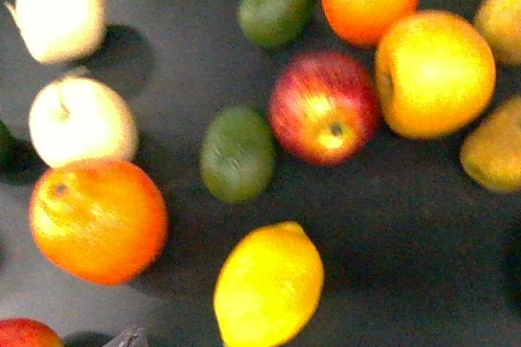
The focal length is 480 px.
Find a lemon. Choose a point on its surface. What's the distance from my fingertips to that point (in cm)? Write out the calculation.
Where the fingertips would meet: pixel (337, 346), depth ≈ 10.0 cm
Lemon: pixel (268, 286), depth ≈ 29.9 cm
Ahead = object depth − fingertip depth = 29.9 − 10.0 = 19.9 cm
Right of the fingertips ≈ -2.7 cm
Down from the fingertips ≈ 0.7 cm
Distance = √(ahead² + right² + down²) = √(19.9² + (-2.7)² + 0.7²) = 20.1 cm
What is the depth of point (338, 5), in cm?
37.5
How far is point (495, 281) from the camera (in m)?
0.325
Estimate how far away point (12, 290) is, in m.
0.424
